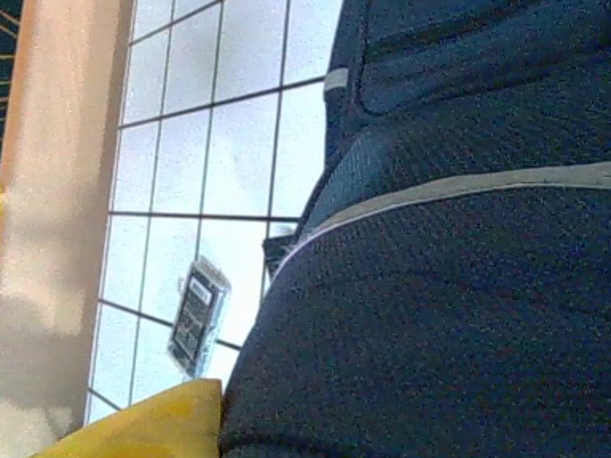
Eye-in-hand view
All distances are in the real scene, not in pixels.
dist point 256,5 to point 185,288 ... 25.1 cm
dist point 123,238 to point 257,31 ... 28.3 cm
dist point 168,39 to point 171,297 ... 26.9 cm
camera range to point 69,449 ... 6.9 cm
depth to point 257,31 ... 51.1 cm
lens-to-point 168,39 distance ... 63.5 cm
